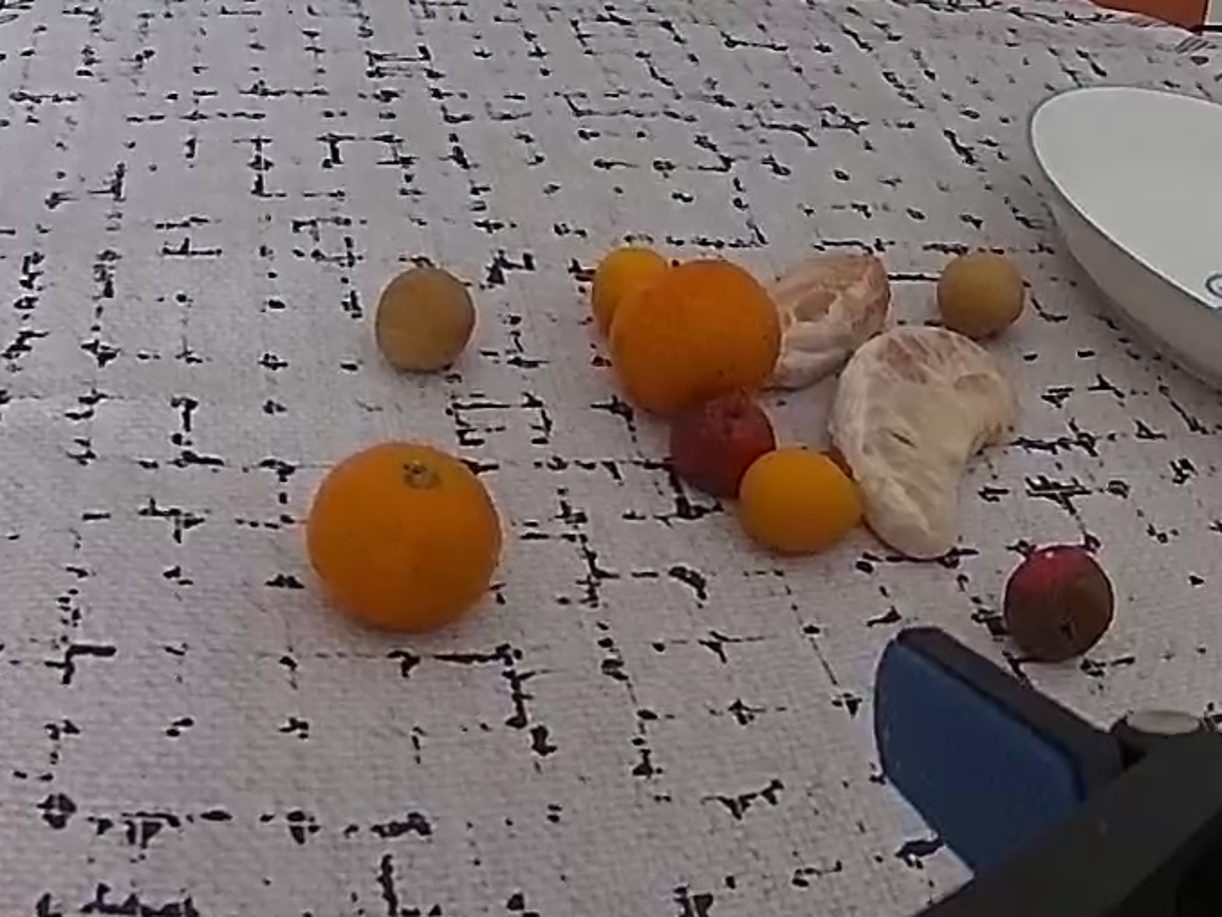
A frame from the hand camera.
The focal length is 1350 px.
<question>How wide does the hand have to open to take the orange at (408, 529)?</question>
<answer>1.5 in</answer>
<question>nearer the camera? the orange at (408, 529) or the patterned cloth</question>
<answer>the orange</answer>
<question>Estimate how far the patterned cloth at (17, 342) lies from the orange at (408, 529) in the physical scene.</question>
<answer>5.2 in</answer>
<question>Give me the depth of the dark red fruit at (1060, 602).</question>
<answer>10.4 in</answer>
